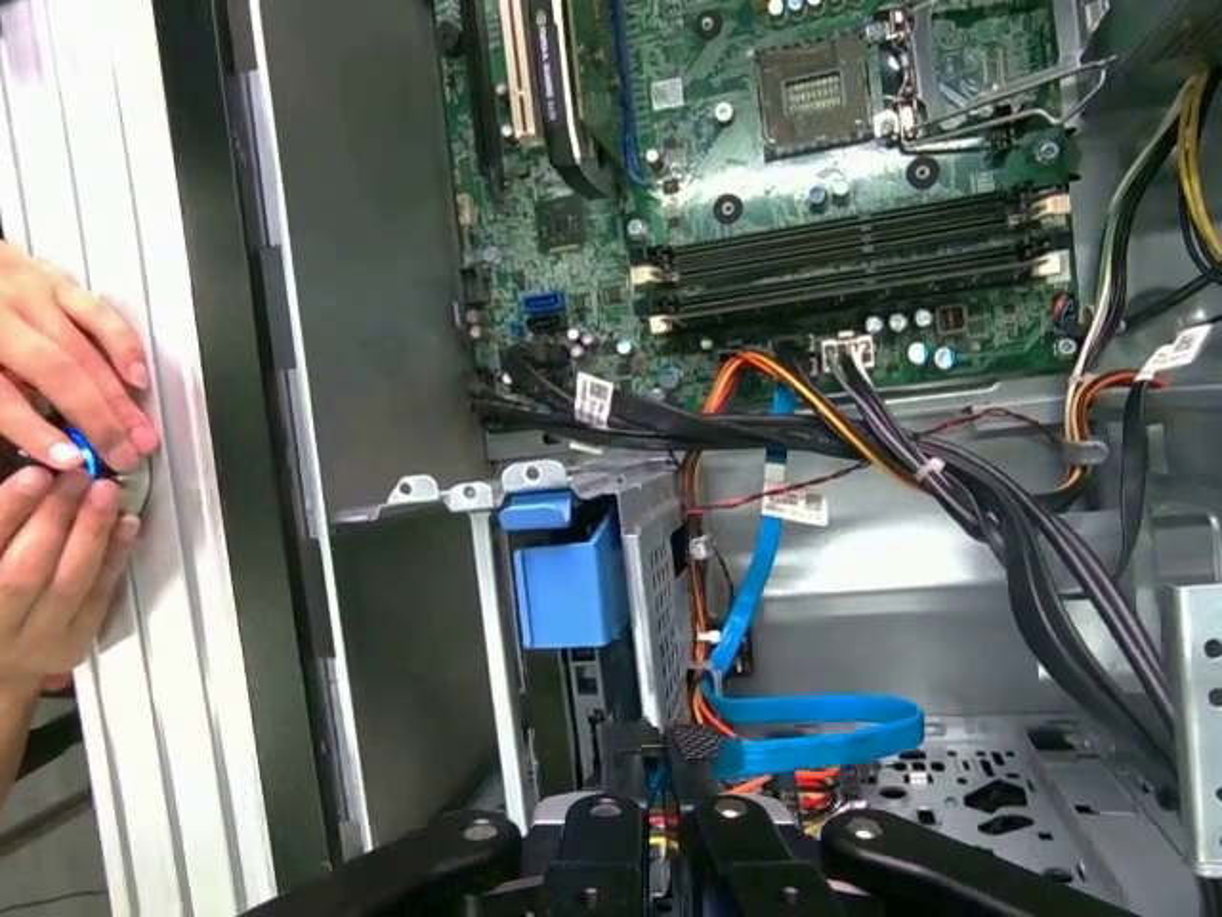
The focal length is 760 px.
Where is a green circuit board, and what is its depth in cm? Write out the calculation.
Location: (537, 237)
Opposite edges: (460, 221), (1076, 166)
Size in the image = √((1076 - 460)² + (221 - 166)²) = 618 px
Actual size ≈ 24.8 cm
Depth = focal length × actual size / size in the image = 760 × 24.8 / 618 = 30.5 cm
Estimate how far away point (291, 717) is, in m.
0.197
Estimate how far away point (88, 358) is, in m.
0.390
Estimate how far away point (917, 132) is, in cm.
28.8
